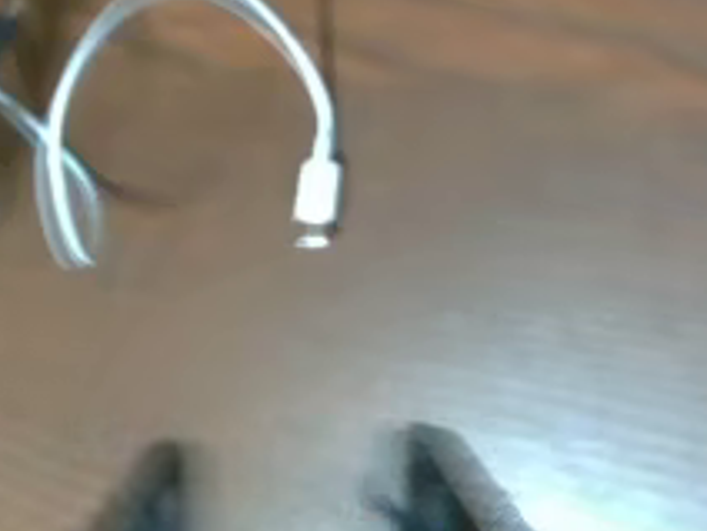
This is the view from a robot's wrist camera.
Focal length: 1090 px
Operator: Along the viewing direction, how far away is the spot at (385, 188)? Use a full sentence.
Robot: From where the picture was taken, the spot at (385, 188) is about 309 mm away.
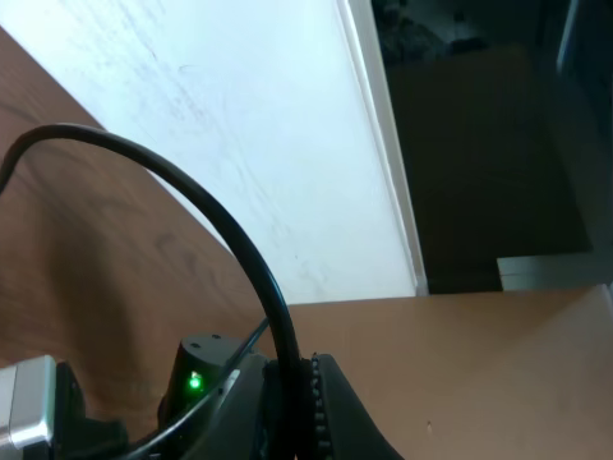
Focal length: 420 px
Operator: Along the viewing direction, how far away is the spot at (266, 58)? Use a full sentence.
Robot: From where the picture was taken, the spot at (266, 58) is about 465 mm away.
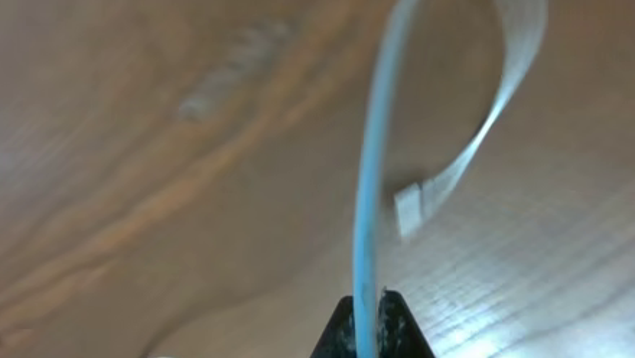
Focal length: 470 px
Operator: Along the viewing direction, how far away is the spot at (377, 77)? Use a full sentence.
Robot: From where the picture was taken, the spot at (377, 77) is about 232 mm away.
